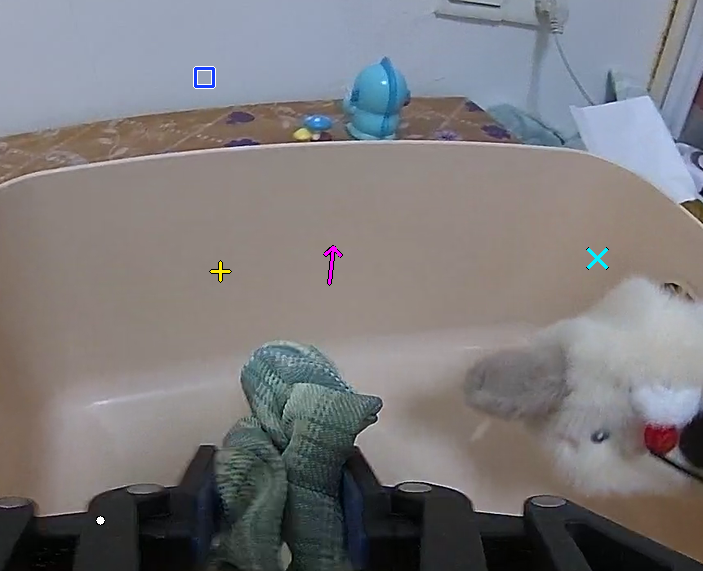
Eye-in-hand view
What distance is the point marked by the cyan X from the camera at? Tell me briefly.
28.6 centimetres, roughly.

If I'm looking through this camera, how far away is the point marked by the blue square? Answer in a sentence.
That's 50.1 centimetres.

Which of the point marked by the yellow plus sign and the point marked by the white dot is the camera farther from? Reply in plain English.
The point marked by the yellow plus sign, by depth.

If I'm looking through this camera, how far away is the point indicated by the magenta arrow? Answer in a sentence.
It's about 25.7 centimetres away.

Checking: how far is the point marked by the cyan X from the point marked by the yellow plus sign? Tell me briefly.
Approximately 18.1 centimetres.

